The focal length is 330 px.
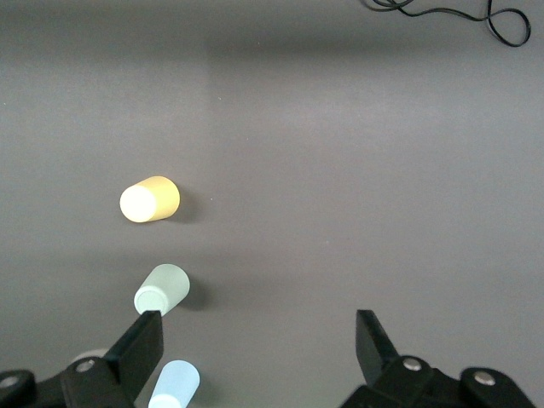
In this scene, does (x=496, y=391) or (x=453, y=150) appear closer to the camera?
(x=496, y=391)

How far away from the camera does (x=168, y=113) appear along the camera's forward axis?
0.560 m

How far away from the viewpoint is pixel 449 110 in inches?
21.41

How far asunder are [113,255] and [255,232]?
0.864 ft

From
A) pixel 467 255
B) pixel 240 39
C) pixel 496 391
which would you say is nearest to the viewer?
pixel 496 391

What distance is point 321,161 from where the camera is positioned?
0.563m

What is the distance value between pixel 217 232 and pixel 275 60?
308mm

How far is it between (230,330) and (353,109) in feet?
1.485

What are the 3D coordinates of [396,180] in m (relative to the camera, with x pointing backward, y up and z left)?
(-0.564, 0.041, -0.214)

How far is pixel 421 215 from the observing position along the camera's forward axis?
0.571 metres

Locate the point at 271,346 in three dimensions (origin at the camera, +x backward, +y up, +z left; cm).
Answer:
(-61.7, -26.8, 0.1)

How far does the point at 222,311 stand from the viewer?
61.0cm

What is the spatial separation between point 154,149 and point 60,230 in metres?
0.233

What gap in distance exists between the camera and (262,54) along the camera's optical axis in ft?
1.775

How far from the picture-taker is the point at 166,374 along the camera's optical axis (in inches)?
23.67

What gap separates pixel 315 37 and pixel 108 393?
56.3cm

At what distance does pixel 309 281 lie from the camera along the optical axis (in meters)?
0.596

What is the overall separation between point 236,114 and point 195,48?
125mm

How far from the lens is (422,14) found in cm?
52.4

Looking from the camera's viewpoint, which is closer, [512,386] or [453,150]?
[512,386]

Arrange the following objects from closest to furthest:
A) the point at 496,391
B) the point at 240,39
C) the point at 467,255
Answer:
the point at 496,391 → the point at 240,39 → the point at 467,255

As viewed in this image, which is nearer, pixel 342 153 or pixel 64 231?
pixel 342 153

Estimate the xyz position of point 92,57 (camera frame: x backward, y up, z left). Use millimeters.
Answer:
(-550, 246, 300)
